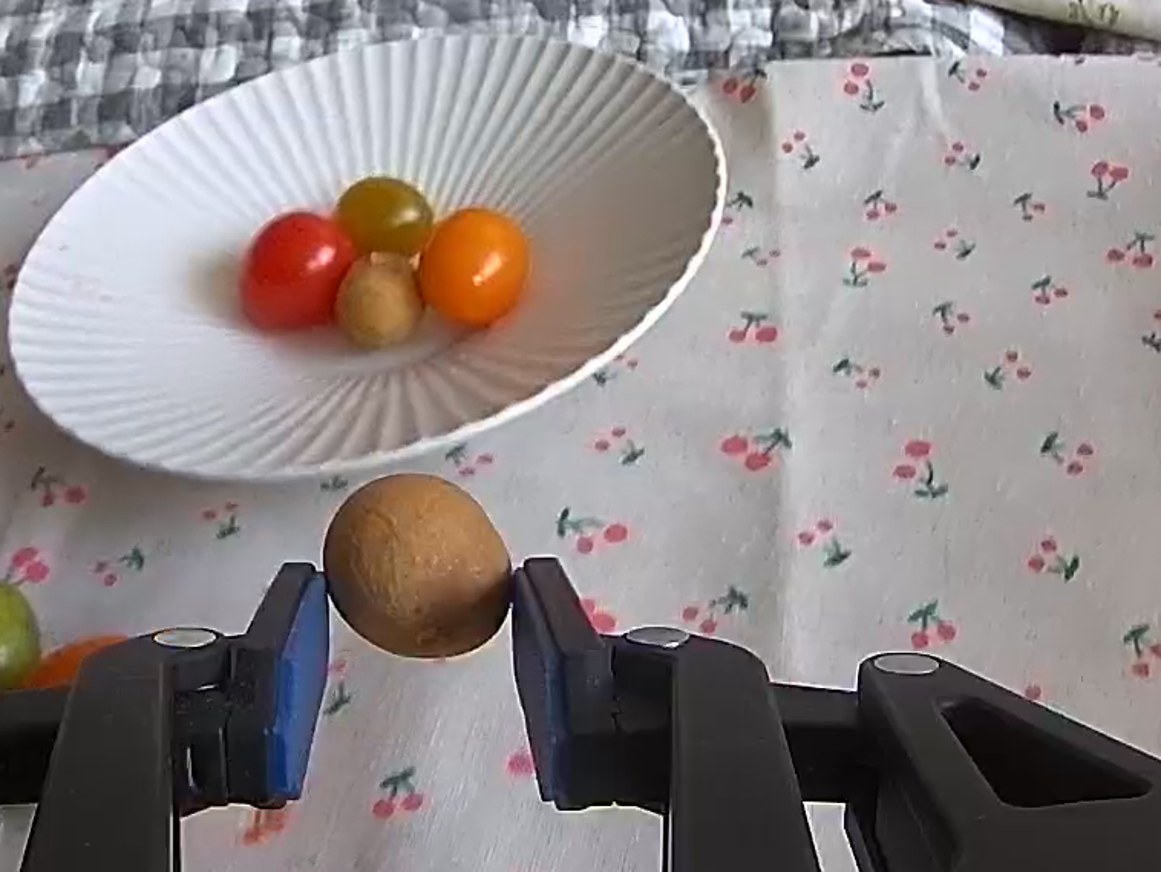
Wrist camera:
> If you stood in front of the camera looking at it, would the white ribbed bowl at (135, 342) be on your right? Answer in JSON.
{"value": "yes"}
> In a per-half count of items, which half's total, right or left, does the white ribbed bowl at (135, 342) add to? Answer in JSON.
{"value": "left"}
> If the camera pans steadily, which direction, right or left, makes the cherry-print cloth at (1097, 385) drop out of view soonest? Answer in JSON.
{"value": "left"}
